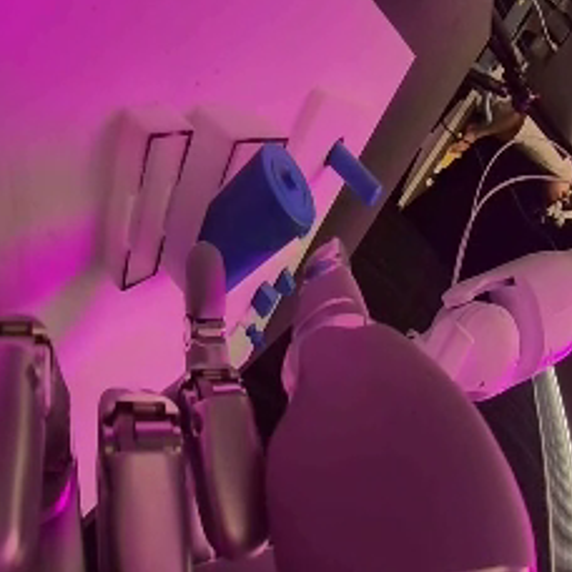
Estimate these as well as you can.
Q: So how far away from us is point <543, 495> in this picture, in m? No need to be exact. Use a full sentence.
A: The z-distance from the camera to point <543, 495> is 1.75 metres.
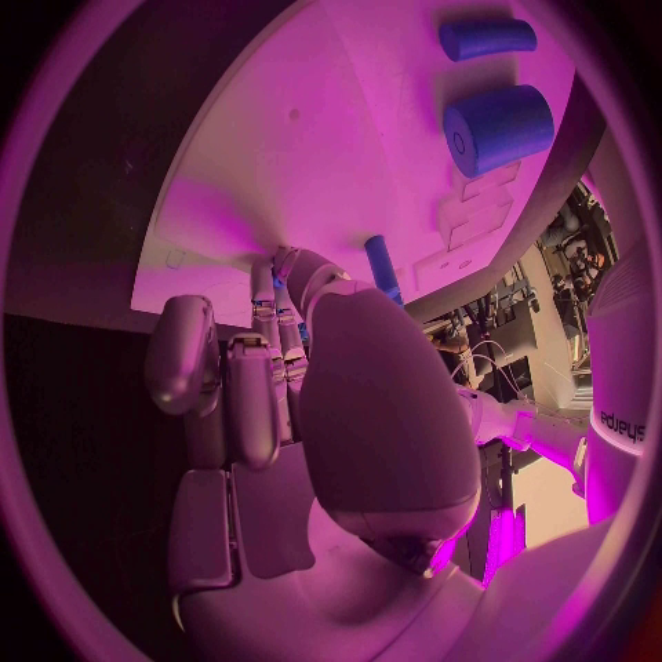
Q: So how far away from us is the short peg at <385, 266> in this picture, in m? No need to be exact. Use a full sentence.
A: The z-distance from the camera to the short peg at <385, 266> is 0.12 metres.
